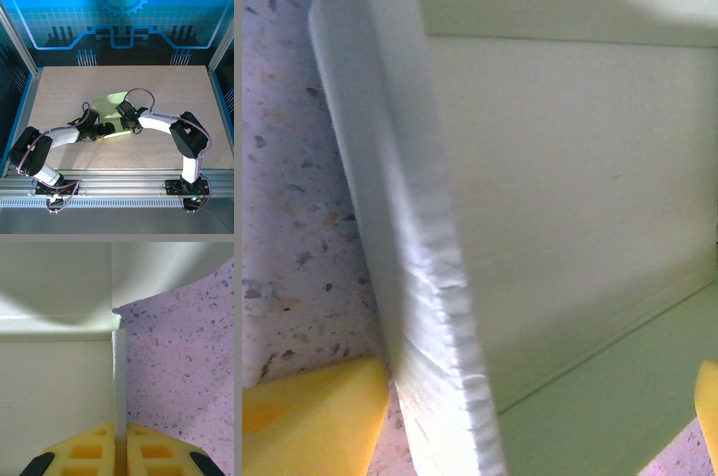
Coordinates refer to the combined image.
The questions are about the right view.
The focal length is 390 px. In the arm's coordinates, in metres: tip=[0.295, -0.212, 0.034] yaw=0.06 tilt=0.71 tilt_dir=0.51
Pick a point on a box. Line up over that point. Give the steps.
Box: pixel (594, 198)
Where the gripper would land: (492, 345)
Gap right in the picture ≈ 0.037 m
Gap up in the picture ≈ 0.040 m
Picture right, in the arm's axes = (cos(yaw), sin(yaw)) = (cos(0.06), sin(0.06)) = (0.998, 0.060)
Picture up, in the arm's axes = (-sin(yaw), cos(yaw)) = (-0.060, 0.998)
Move = gap right × picture right + gap up × picture up = 0.037 × (0.998, 0.060) + 0.040 × (-0.060, 0.998) = (0.035, 0.042) m
Goal = tip + move = (0.295, -0.212) + (0.035, 0.042) = (0.330, -0.170) m
Length of the move = √(0.035² + 0.042²) = 0.055 m
Lined up already (within 0.02 m)? 0.055 ≥ 0.02, so no
